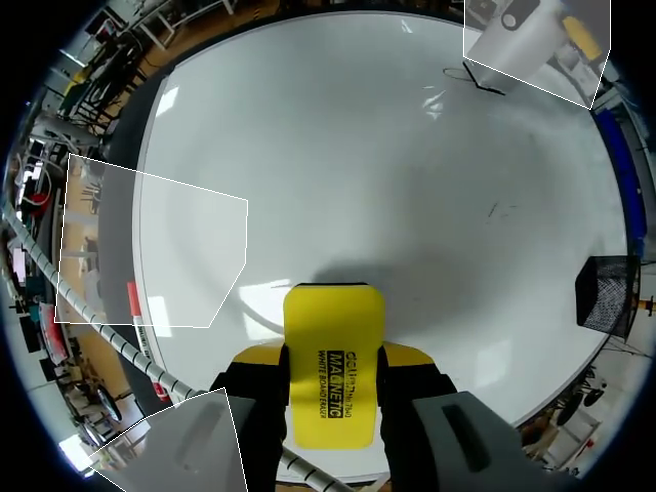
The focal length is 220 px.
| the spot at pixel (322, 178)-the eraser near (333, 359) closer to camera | The eraser near (333, 359). |
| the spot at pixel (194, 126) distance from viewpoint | 15.9cm. |
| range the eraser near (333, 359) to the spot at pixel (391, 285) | 7.0cm. |
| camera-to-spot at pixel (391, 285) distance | 14.3cm. |
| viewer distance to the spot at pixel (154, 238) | 15.6cm. |
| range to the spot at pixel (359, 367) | 9.1cm. |
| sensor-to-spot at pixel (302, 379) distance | 9.1cm. |
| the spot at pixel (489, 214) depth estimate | 13.9cm. |
